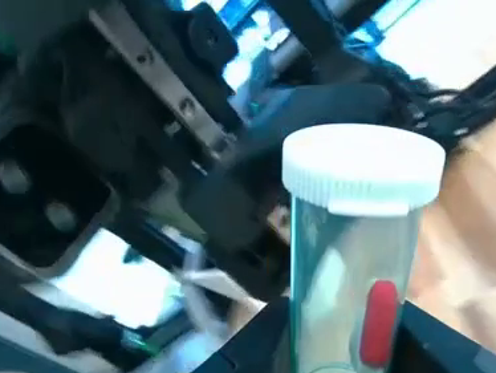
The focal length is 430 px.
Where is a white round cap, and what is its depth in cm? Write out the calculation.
Location: (362, 170)
Endpoints: (283, 169), (442, 169)
Size in pixels = 442 − 283 = 159 px
Physical size ≈ 2.7 cm
Depth = focal length × physical size / size in pixels = 430 × 2.7 / 159 = 7.3 cm
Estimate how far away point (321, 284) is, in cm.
8.1
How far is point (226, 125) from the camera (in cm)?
14.7
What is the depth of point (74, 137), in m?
0.125
